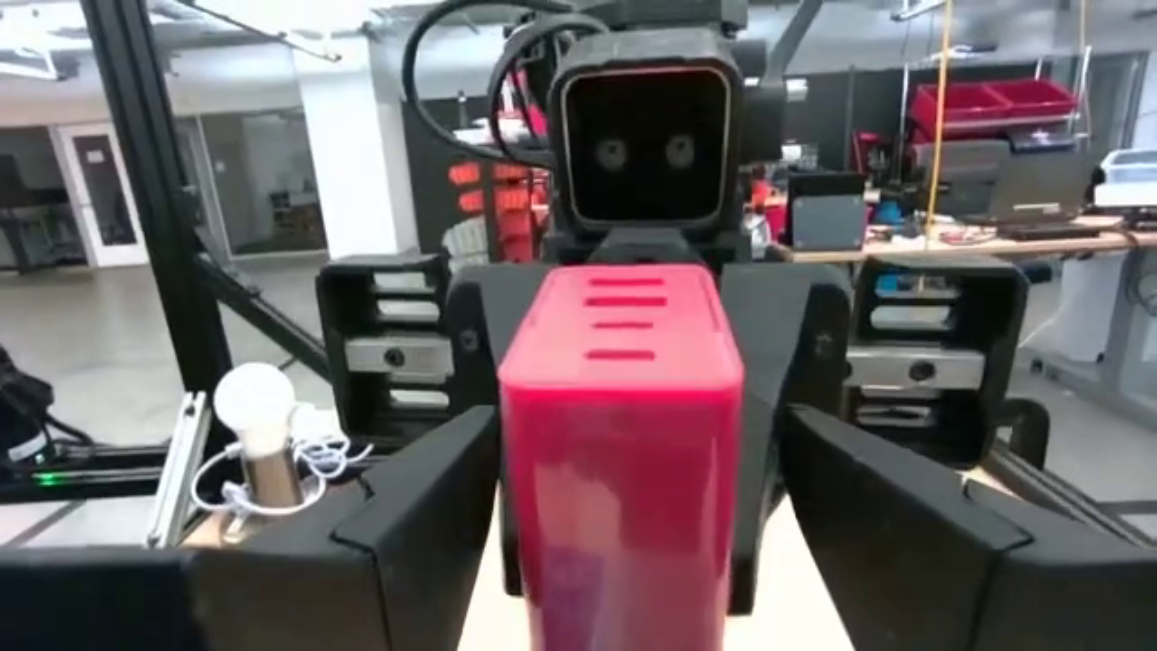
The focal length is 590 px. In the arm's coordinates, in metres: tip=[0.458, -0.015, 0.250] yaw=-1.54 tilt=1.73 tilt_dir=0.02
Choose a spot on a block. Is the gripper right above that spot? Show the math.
Block: pixel (620, 451)
Spot straight below the gripper: (637, 427)
Gap right in the image ≈ -0.005 m
Gap up in the image ≈ -0.040 m
Image right, in the arm's axes = (cos(yaw), sin(yaw)) = (cos(-1.54), sin(-1.54)) = (0.031, -1.000)
Image up, in the arm's axes = (-sin(yaw), cos(yaw)) = (1.000, 0.031)
Move = gap right * image right + gap up * image up = -0.005 * (0.031, -1.000) + (-0.040) * (1.000, 0.031) = (-0.040, 0.004) m
New position = tip + move = (0.458, -0.015) + (-0.040, 0.004) = (0.418, -0.011) m
Distance to move = sqrt((-0.040)^2 + 0.004^2) = 0.040 m
Lined up (within 0.02 m)? 0.040 >= 0.02, so no
